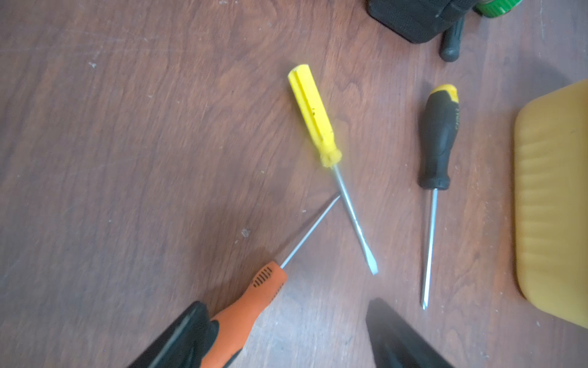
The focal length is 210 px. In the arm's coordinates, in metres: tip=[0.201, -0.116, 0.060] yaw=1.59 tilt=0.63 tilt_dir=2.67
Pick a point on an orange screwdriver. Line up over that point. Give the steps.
Orange screwdriver: at (235, 318)
Spot straight below the gripper: (271, 278)
Gap right in the image ≈ -0.021 m
Gap up in the image ≈ -0.020 m
Image right, in the arm's axes = (cos(yaw), sin(yaw)) = (cos(1.59), sin(1.59)) = (-0.019, 1.000)
Image up, in the arm's axes = (-sin(yaw), cos(yaw)) = (-1.000, -0.019)
Move = gap right × image right + gap up × image up = -0.021 × (-0.019, 1.000) + (-0.020) × (-1.000, -0.019) = (0.020, -0.021) m
Target = tip + move = (0.201, -0.116) + (0.020, -0.021) = (0.221, -0.137) m
Distance to move = √(0.020² + (-0.021)²) = 0.029 m
Lined up already (within 0.02 m)? 0.029 ≥ 0.02, so no
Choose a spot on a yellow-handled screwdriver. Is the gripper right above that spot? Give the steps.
Yellow-handled screwdriver: at (301, 79)
Spot straight below the gripper: (271, 278)
Gap right in the image ≈ 0.020 m
Gap up in the image ≈ 0.124 m
Image right, in the arm's axes = (cos(yaw), sin(yaw)) = (cos(1.59), sin(1.59)) = (-0.019, 1.000)
Image up, in the arm's axes = (-sin(yaw), cos(yaw)) = (-1.000, -0.019)
Move = gap right × image right + gap up × image up = 0.020 × (-0.019, 1.000) + 0.124 × (-1.000, -0.019) = (-0.124, 0.018) m
Target = tip + move = (0.201, -0.116) + (-0.124, 0.018) = (0.077, -0.098) m
Distance to move = √((-0.124)² + 0.018²) = 0.125 m
Lined up (within 0.02 m)? 0.125 ≥ 0.02, so no
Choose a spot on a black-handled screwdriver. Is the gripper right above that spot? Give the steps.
Black-handled screwdriver: at (439, 121)
Spot straight below the gripper: (271, 278)
Gap right in the image ≈ 0.148 m
Gap up in the image ≈ 0.109 m
Image right, in the arm's axes = (cos(yaw), sin(yaw)) = (cos(1.59), sin(1.59)) = (-0.019, 1.000)
Image up, in the arm's axes = (-sin(yaw), cos(yaw)) = (-1.000, -0.019)
Move = gap right × image right + gap up × image up = 0.148 × (-0.019, 1.000) + 0.109 × (-1.000, -0.019) = (-0.112, 0.146) m
Target = tip + move = (0.201, -0.116) + (-0.112, 0.146) = (0.089, 0.030) m
Distance to move = √((-0.112)² + 0.146²) = 0.184 m
Lined up (within 0.02 m)? 0.184 ≥ 0.02, so no
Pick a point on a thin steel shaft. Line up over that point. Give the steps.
Thin steel shaft: at (368, 254)
Spot straight below the gripper: (271, 278)
Gap right in the image ≈ 0.086 m
Gap up in the image ≈ 0.004 m
Image right, in the arm's axes = (cos(yaw), sin(yaw)) = (cos(1.59), sin(1.59)) = (-0.019, 1.000)
Image up, in the arm's axes = (-sin(yaw), cos(yaw)) = (-1.000, -0.019)
Move = gap right × image right + gap up × image up = 0.086 × (-0.019, 1.000) + 0.004 × (-1.000, -0.019) = (-0.006, 0.086) m
Target = tip + move = (0.201, -0.116) + (-0.006, 0.086) = (0.195, -0.030) m
Distance to move = √((-0.006)² + 0.086²) = 0.086 m
Lined up already (within 0.02 m)? 0.086 ≥ 0.02, so no
